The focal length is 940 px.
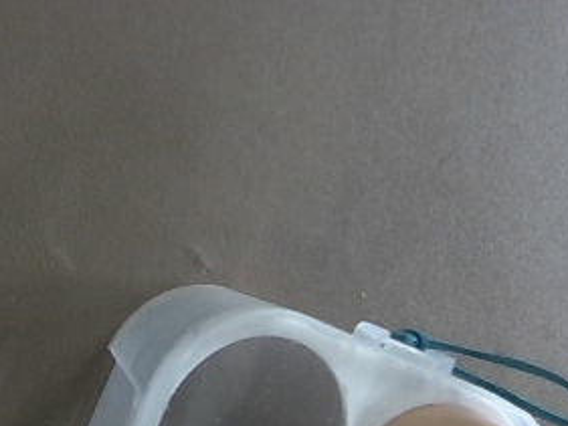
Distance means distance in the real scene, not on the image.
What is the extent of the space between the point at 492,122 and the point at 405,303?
52 millimetres

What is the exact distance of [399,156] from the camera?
0.762 feet

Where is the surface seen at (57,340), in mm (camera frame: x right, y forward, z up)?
(-48, 197, -27)

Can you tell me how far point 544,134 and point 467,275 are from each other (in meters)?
0.04

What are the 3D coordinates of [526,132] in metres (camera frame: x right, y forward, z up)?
(0.064, 0.250, 0.021)

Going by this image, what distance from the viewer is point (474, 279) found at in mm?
248

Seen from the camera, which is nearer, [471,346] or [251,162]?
[251,162]

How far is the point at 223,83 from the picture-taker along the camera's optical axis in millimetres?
208

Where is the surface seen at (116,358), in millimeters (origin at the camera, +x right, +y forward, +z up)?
(-36, 201, -31)

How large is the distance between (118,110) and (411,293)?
0.09 m

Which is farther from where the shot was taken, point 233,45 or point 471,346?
point 471,346

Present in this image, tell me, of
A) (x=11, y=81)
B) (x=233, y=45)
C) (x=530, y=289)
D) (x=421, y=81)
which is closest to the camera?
(x=11, y=81)

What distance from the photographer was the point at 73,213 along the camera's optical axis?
195mm

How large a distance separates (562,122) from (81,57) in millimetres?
133

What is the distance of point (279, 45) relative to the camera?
0.701 ft

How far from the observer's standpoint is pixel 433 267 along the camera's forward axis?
0.24 m

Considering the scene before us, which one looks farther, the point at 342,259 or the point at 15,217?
the point at 342,259

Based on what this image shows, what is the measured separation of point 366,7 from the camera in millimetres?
223

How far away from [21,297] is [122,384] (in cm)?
2.8

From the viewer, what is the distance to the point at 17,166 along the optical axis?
0.620 ft

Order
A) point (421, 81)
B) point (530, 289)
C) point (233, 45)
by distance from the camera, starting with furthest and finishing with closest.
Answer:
point (530, 289), point (421, 81), point (233, 45)

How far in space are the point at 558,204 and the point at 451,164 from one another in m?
0.04

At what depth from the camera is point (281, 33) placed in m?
0.21
